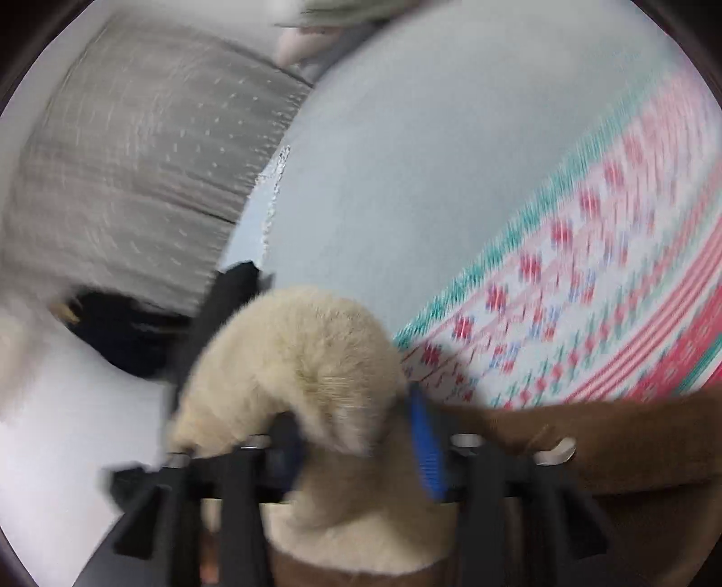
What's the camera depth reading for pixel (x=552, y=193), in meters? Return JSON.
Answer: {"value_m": 0.145}
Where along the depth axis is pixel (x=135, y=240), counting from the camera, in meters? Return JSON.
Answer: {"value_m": 1.337}
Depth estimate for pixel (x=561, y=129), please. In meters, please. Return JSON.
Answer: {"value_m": 0.141}
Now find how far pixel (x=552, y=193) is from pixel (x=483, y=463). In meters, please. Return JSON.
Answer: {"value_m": 0.175}
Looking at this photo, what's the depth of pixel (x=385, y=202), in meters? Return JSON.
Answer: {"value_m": 0.299}
